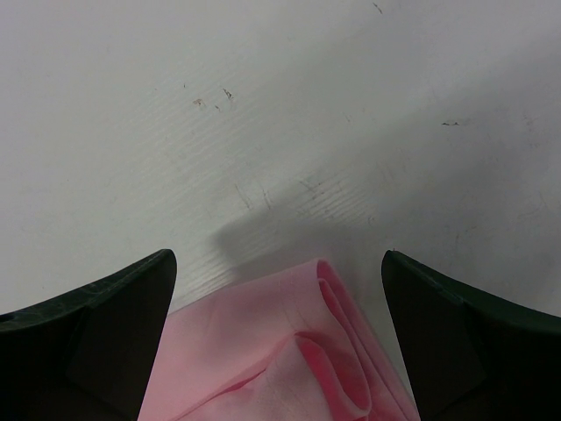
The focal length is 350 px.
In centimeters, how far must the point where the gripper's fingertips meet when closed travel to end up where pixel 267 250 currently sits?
1.6

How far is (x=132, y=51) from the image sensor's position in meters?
0.181

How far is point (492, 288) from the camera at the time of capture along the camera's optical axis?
142 millimetres

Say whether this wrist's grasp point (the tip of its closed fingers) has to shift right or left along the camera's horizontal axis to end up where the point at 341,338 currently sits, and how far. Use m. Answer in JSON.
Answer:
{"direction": "right", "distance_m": 0.030}

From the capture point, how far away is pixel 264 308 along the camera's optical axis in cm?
16.2

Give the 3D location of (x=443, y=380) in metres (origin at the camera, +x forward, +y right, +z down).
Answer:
(0.092, 0.044, 0.046)

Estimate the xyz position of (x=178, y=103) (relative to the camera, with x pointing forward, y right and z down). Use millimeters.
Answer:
(175, -51, -54)

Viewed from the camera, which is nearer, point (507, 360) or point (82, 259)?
point (507, 360)

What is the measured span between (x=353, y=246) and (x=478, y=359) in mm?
83

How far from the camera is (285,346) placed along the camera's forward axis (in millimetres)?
151

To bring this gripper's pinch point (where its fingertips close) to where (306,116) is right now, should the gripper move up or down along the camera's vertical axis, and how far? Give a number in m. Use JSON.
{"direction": "up", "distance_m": 0.062}

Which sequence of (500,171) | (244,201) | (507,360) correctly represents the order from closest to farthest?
1. (507,360)
2. (500,171)
3. (244,201)

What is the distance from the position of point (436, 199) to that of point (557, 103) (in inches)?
2.27

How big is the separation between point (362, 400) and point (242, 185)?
0.109 m

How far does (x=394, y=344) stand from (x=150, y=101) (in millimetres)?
168

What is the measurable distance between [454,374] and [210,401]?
13.2cm

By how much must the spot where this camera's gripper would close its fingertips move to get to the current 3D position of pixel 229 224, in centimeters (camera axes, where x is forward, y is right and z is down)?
(2.1, -2.1, -1.1)

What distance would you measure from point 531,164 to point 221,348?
0.530ft

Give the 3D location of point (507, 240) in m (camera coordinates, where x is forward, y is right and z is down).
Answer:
(0.140, 0.093, 0.013)

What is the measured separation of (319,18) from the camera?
0.511 ft

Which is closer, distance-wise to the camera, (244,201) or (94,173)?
(244,201)

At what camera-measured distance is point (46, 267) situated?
20.0 cm

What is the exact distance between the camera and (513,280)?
5.50 inches

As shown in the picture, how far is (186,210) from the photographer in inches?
6.92

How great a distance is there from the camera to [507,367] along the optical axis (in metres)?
0.065

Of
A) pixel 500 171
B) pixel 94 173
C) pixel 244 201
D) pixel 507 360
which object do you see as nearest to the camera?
pixel 507 360

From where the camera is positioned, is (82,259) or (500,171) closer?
(500,171)
